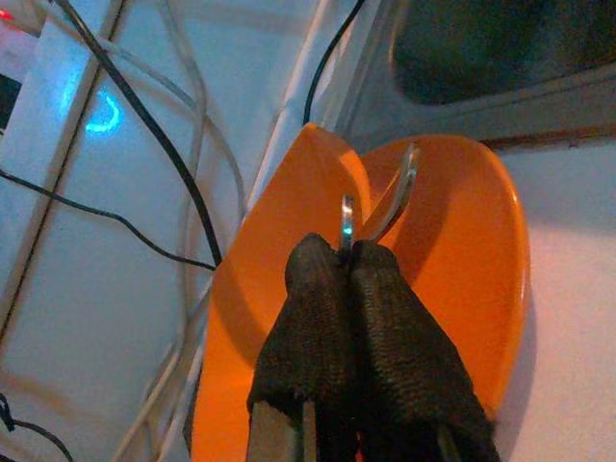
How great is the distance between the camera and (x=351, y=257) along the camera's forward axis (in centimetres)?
8.9

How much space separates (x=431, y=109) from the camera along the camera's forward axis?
0.245m

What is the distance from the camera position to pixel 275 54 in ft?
1.228

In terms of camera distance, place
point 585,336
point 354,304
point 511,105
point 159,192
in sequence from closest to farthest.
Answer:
1. point 354,304
2. point 585,336
3. point 511,105
4. point 159,192

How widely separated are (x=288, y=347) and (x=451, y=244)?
5.13 inches

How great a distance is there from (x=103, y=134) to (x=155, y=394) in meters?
0.238

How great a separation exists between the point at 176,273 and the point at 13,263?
0.123 metres

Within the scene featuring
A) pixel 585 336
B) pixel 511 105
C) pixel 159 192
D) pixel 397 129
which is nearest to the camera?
pixel 585 336

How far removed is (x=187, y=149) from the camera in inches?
13.66

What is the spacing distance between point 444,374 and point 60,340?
0.363 meters

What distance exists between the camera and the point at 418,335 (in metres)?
0.063

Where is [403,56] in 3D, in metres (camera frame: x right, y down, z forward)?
(0.075, -0.142, 0.307)

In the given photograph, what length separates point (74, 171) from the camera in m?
0.314

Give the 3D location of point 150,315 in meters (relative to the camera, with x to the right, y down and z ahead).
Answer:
(-0.144, 0.073, 0.354)

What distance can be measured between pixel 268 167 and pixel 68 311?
0.706 ft

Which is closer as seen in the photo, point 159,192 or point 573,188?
point 573,188

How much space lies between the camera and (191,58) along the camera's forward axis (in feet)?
1.108

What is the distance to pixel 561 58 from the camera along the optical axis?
352 millimetres

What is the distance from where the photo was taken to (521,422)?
13.4cm

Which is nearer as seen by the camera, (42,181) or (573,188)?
(573,188)

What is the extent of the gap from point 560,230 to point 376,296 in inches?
4.38

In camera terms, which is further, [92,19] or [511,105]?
[92,19]

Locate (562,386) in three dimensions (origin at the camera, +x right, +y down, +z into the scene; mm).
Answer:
(83, 49, 127)
